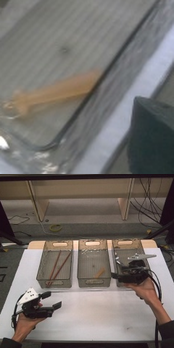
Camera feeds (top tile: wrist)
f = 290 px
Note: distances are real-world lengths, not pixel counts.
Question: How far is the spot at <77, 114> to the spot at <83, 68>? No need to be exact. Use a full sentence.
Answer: The distance of the spot at <77, 114> from the spot at <83, 68> is about 123mm.

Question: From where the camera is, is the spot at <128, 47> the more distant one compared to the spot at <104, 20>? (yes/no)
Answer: no

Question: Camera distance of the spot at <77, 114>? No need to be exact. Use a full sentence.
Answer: The z-distance from the camera to the spot at <77, 114> is 176mm.

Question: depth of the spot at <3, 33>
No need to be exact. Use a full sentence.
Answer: The camera sees the spot at <3, 33> at a depth of 322mm.

